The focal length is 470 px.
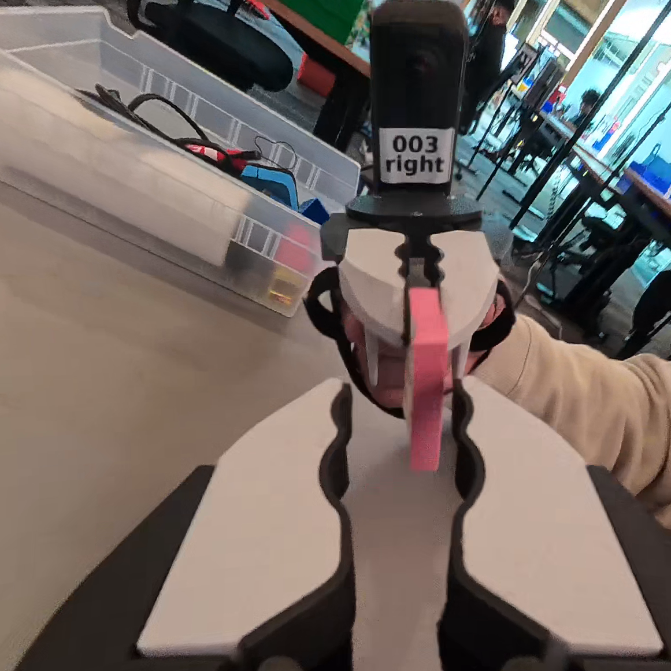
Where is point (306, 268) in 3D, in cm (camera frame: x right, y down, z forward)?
(-2.1, -5.4, 43.7)

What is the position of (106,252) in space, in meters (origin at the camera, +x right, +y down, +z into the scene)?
(-0.182, -0.061, 0.435)

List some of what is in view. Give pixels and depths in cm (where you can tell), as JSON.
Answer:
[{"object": "clear plastic bin", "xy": [123, 128]}, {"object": "cream table", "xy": [3, 404], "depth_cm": 29.0}, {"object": "pink block", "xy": [427, 380], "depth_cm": 13.7}]

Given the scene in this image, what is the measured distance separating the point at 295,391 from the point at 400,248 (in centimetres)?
21.3

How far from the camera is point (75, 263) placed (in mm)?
409

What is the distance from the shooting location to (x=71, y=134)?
0.41 meters

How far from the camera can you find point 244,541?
75 millimetres

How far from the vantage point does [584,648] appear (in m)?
0.05

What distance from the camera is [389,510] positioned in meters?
0.33

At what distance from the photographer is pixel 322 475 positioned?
0.09 metres

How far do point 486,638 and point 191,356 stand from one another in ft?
1.13

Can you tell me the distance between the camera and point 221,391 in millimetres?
363

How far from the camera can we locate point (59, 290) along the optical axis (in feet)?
1.24
